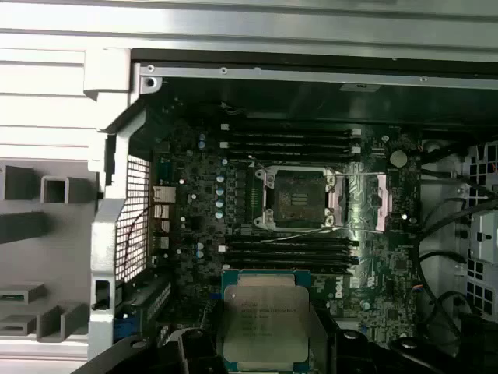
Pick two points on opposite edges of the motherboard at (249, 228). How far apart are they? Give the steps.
Physical size ≈ 30.3 cm
Opposite edges: (154, 224), (414, 235)
Apparent size = sqrt((414 - 154)^2 + (235 - 224)^2) = 260 px
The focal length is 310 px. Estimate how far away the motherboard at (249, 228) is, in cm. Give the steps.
Depth = focal length * physical size / apparent size = 310 * 30.3 / 260 = 36.1 cm
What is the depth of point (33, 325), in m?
0.352
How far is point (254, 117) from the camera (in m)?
0.348
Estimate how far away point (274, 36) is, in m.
0.379
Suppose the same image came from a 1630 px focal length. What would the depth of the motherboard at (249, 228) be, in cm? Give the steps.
Depth = focal length * physical size / apparent size = 1630 * 30.3 / 260 = 190.0 cm
